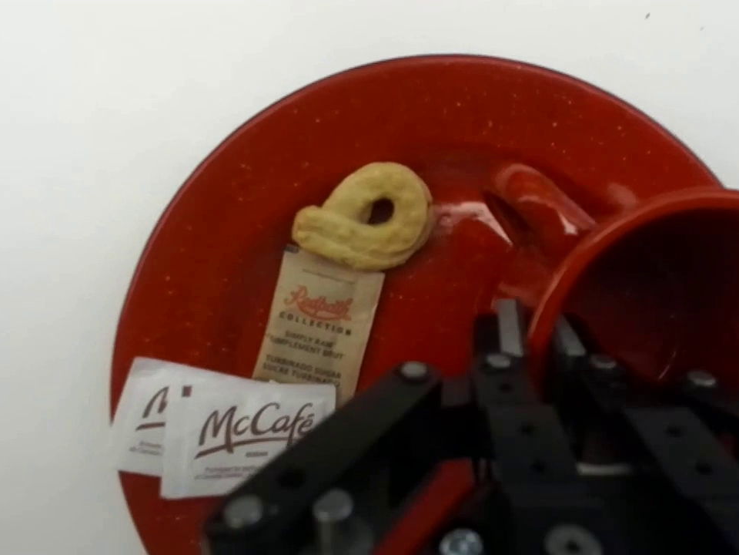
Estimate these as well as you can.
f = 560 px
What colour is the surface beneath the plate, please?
The surface beneath the plate is white.
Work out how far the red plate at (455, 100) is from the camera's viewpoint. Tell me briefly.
The depth is 21.5 centimeters.
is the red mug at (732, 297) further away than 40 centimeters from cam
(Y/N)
N
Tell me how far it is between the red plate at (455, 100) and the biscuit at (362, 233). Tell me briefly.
Just about 6.2 centimeters.
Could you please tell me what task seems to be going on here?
The gripper seems to be picking up or placing a mug on a plate.
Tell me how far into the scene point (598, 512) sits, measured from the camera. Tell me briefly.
About 7.4 centimeters from the camera.
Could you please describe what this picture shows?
A robotic gripper is at the rim of a red mug, over a red plate that also holds a looped biscuit, a brown sugar packet and white McCafé packets, all on a white surface.
